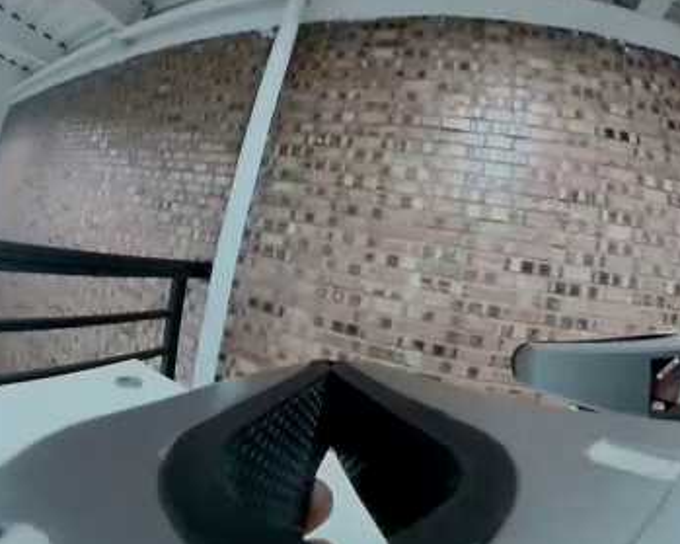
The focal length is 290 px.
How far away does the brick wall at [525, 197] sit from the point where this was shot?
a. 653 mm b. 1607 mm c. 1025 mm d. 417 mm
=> c.
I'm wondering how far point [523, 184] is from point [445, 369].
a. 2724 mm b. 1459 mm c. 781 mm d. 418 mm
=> c.
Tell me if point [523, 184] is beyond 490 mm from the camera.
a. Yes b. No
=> a.
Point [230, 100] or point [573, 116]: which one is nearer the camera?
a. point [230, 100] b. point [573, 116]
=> b.
